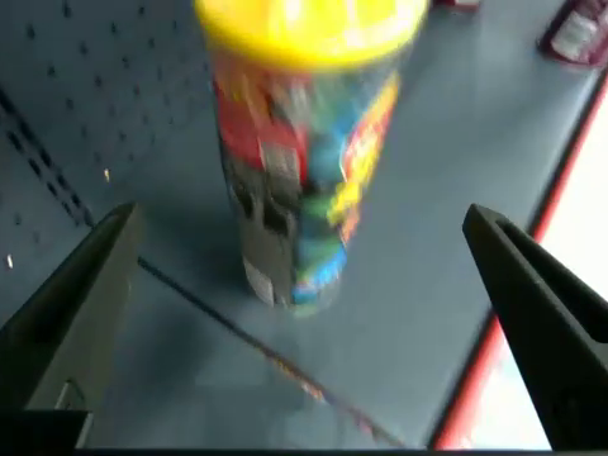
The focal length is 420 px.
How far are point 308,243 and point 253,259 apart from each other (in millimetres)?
45

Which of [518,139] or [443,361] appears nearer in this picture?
[443,361]

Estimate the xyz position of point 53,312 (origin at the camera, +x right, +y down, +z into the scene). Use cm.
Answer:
(-5.2, 1.8, 8.4)

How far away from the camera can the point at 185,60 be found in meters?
0.345

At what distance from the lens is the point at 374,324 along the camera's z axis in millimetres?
285

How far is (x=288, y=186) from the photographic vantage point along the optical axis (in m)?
0.167

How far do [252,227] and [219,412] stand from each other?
124 millimetres

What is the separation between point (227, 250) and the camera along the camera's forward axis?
31.0cm

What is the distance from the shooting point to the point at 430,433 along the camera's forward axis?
0.250 metres

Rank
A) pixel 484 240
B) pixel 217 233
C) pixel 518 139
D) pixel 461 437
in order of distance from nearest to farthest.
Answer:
pixel 484 240 < pixel 461 437 < pixel 217 233 < pixel 518 139

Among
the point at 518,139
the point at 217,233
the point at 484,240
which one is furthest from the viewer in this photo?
the point at 518,139

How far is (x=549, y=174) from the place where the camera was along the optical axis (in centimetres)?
36.3

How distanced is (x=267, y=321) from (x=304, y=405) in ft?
0.193

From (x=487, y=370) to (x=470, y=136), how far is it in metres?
0.208

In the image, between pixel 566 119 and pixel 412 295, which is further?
pixel 566 119

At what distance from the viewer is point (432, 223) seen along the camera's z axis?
331 mm

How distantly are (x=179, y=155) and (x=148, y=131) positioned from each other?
32mm

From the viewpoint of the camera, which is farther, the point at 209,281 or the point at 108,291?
the point at 209,281

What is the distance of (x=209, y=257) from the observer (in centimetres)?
30.6

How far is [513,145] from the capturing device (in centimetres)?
38.1

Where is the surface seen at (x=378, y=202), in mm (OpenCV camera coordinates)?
(59, -20, 341)

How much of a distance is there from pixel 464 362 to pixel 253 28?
0.241m

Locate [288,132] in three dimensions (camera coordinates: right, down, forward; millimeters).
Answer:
(-6, -32, 142)
